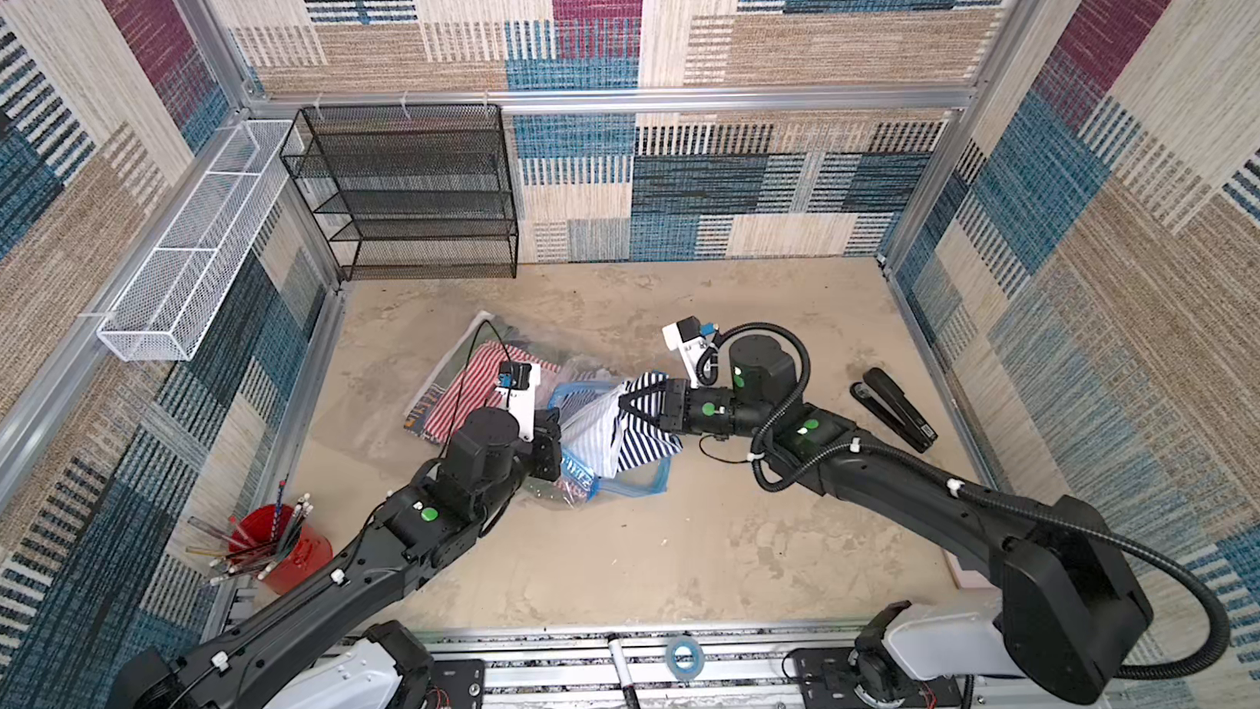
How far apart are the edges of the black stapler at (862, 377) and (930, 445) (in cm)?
14.6
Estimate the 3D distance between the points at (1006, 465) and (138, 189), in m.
1.324
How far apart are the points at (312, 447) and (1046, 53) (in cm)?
128.2
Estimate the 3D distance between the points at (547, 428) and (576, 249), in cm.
62.3
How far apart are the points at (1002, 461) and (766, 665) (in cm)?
52.1
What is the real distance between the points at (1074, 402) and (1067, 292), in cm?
15.2
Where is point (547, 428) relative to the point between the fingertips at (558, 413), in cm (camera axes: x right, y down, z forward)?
-0.7, 0.2, -9.9
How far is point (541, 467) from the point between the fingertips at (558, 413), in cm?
10.4
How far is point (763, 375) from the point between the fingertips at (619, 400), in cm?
21.6
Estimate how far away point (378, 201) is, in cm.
112.2
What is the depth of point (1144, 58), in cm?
68.6
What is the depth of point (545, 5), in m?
0.853
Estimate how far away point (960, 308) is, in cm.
105.1
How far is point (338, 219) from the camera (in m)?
1.161
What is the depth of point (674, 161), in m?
1.084
